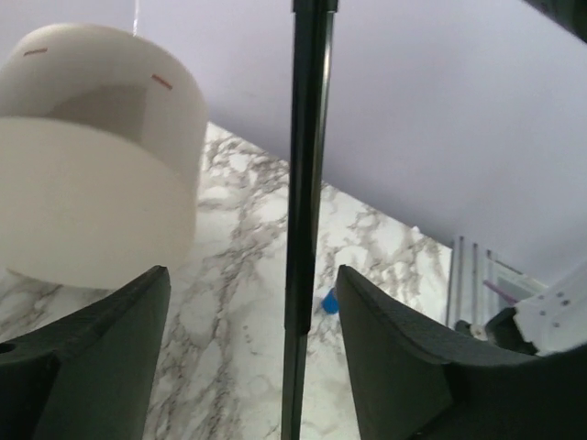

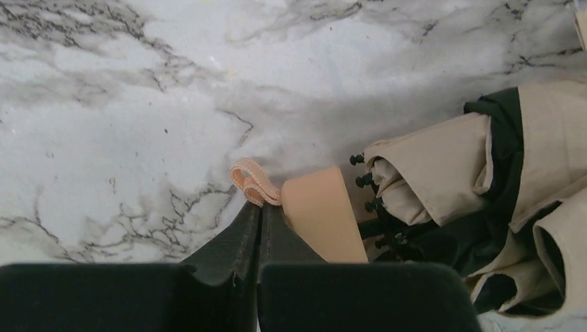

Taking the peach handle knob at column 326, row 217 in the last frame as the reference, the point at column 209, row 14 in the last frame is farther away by 0.02 m.
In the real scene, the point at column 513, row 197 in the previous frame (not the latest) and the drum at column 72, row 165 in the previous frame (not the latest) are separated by 0.70 m, point to point.
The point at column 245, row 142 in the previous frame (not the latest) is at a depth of 0.79 m.
